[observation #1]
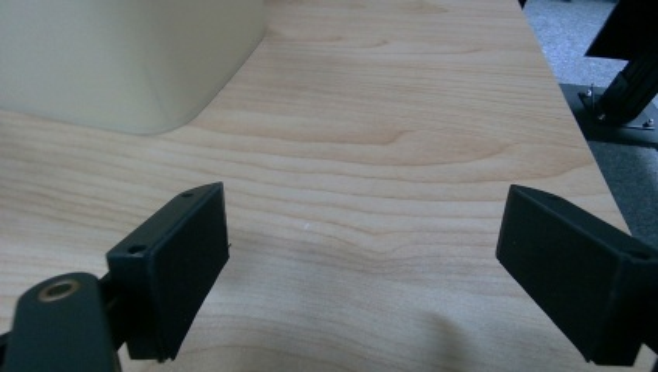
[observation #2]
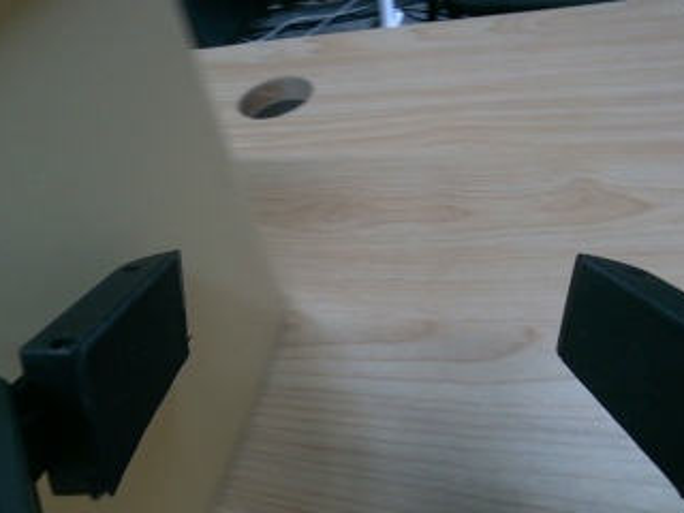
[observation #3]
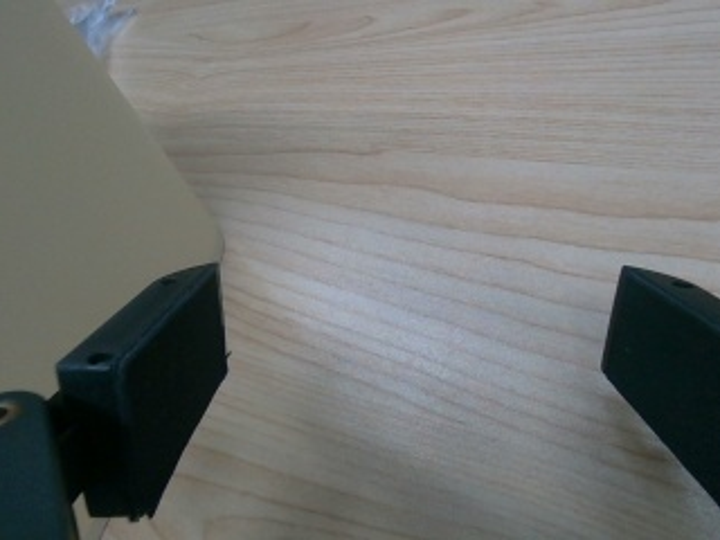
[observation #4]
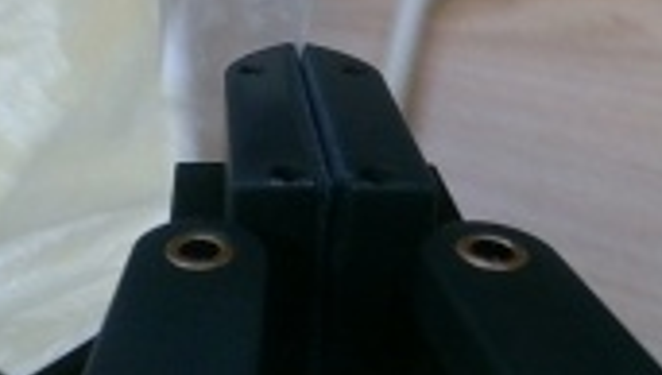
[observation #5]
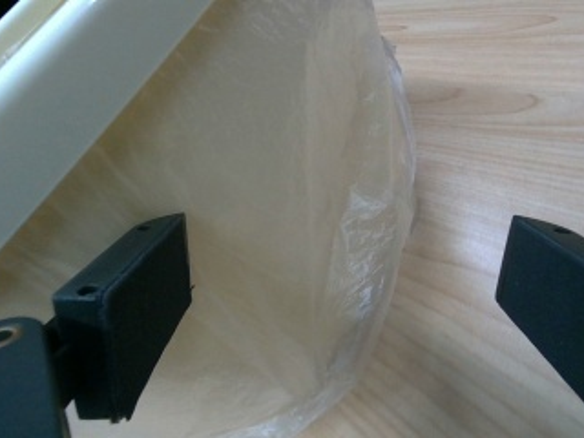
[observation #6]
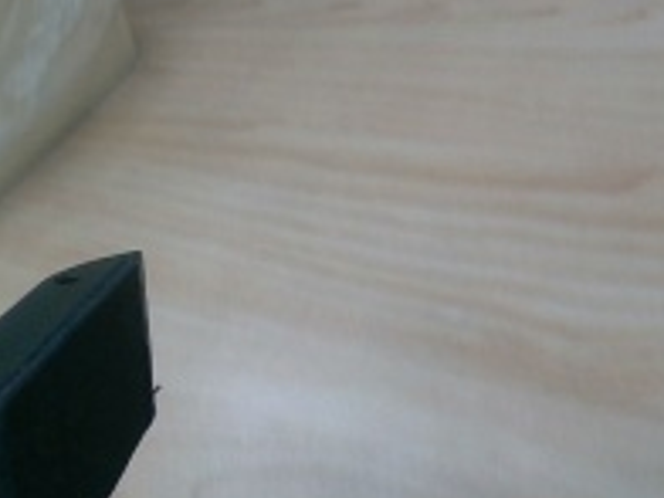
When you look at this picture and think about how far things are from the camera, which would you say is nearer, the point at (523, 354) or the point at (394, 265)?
point at (523, 354)
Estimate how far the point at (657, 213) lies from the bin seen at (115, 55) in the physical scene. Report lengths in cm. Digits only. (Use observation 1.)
122.7
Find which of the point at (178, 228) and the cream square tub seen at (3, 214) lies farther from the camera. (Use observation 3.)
point at (178, 228)
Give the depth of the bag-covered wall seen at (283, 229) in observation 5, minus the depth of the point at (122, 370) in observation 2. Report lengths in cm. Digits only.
5.4
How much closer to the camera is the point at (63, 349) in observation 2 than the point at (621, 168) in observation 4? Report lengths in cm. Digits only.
19.0
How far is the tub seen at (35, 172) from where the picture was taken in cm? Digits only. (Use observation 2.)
7.4
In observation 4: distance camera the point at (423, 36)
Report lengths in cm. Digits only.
28.5
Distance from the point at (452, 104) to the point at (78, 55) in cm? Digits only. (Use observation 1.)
18.5
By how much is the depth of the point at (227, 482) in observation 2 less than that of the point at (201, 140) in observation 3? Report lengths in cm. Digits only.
8.5
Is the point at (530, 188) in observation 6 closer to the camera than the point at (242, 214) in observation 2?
no
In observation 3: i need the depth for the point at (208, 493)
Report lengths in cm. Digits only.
12.3
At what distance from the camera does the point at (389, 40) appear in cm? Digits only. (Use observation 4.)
28.8
